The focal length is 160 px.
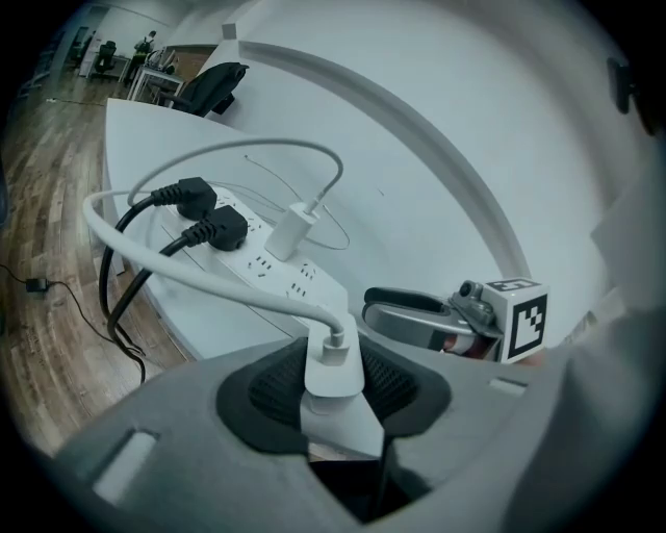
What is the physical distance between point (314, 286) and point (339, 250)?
9.39 inches

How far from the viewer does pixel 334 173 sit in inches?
40.92

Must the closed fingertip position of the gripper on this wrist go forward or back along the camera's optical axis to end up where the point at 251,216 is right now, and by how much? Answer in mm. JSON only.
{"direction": "forward", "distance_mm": 64}

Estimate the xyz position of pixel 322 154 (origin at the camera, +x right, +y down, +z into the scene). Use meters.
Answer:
(-0.075, -0.810, 1.020)

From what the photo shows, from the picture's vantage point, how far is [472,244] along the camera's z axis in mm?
902

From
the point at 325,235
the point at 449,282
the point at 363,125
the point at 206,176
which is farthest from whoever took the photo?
the point at 449,282

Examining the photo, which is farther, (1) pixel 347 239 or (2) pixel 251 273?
(1) pixel 347 239

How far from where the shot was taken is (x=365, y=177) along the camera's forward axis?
39.03 inches

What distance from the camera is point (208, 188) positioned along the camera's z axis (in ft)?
0.376

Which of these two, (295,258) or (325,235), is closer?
(295,258)

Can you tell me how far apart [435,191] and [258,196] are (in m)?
1.090

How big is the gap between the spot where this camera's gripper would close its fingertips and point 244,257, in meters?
0.112

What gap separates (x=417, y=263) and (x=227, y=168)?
1183mm

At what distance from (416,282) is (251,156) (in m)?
1.244

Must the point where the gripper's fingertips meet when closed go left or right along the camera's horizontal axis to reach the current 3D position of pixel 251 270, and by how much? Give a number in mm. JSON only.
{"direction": "left", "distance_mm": 82}

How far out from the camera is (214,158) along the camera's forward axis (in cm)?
26.2

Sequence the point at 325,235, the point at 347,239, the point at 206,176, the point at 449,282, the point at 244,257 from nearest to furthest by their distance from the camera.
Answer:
the point at 244,257 → the point at 206,176 → the point at 325,235 → the point at 347,239 → the point at 449,282

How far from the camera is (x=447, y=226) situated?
3.043 ft

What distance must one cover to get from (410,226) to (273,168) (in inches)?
36.04

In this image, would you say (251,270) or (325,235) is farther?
(325,235)

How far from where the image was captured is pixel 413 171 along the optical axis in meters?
0.889

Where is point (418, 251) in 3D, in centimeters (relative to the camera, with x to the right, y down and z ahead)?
(61.9, -9.1, 103.7)

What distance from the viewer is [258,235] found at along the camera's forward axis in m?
0.164

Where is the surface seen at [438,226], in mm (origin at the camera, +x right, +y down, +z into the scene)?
(734, -260, 947)

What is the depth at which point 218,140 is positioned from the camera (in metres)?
0.343

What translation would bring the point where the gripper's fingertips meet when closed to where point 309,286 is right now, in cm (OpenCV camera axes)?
(-3.3, -2.9, 5.9)

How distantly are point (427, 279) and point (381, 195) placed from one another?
0.706 meters
